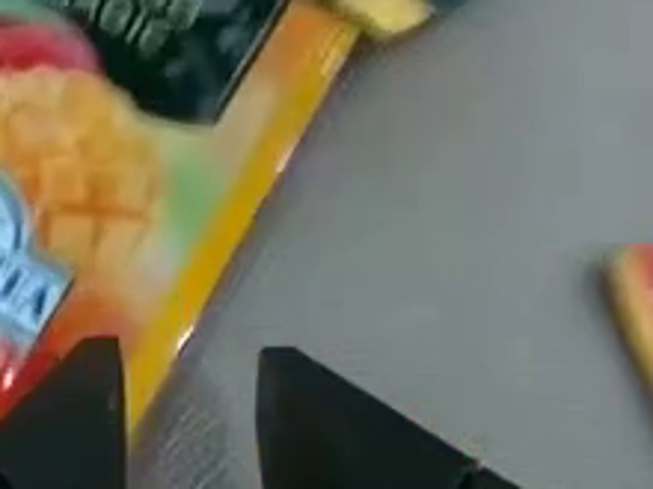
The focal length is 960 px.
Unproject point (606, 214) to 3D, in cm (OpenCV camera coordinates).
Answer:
(4.0, -0.5, 15.5)

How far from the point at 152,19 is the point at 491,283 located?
0.203 feet

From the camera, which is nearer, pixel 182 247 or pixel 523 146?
pixel 182 247

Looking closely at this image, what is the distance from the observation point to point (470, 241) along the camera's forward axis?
0.15 m

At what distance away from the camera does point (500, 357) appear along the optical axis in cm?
14.3

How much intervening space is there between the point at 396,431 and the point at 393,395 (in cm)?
4.9

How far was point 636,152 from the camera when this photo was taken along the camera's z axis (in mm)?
160

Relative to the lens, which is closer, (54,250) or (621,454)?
(54,250)

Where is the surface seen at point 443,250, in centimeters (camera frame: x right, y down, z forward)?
(1.6, 0.1, 14.5)

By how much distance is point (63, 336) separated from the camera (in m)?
0.12

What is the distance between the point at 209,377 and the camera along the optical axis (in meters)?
0.13

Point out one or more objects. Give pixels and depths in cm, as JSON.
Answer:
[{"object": "orange mango sachet", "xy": [4, 161], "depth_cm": 12.5}]

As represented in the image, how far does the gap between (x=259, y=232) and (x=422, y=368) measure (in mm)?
29

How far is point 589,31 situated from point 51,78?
8.7 cm

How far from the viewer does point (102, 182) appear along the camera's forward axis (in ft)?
0.42

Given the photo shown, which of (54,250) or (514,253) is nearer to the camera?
(54,250)

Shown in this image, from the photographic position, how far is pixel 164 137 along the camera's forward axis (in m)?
0.13

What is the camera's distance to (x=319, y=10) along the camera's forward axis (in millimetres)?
148
